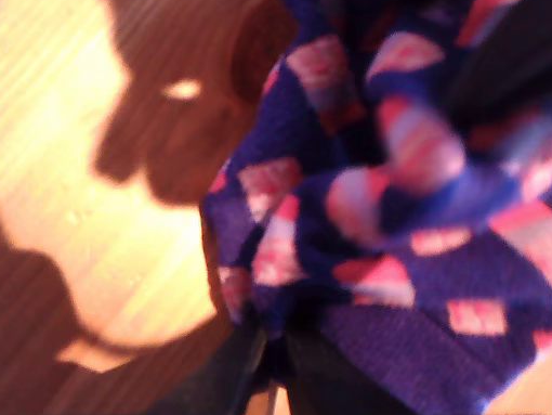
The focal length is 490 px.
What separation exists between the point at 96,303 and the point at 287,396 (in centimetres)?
5.2

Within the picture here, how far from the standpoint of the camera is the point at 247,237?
120 millimetres

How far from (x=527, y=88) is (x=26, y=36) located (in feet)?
0.351

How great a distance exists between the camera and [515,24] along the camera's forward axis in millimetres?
81

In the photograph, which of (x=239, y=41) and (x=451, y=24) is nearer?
(x=451, y=24)

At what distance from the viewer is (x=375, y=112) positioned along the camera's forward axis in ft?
0.369

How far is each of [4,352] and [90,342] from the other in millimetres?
18

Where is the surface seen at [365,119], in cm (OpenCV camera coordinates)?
(2.2, -2.1, 11.9)

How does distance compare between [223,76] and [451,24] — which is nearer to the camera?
[451,24]

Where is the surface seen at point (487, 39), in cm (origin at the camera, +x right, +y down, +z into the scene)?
(3.7, -2.9, 8.8)

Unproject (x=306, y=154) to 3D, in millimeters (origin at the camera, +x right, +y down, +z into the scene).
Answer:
(7, -13, 119)

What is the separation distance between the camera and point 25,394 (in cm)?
11.2

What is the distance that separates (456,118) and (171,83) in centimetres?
6.9

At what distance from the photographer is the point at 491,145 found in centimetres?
10.1

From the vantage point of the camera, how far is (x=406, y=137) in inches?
3.90

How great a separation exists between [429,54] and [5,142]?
96mm

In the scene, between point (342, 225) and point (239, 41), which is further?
point (239, 41)

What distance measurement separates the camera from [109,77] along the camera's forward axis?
0.394ft

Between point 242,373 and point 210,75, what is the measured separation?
75mm

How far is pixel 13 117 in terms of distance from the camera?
0.113m

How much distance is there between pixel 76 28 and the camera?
0.118m
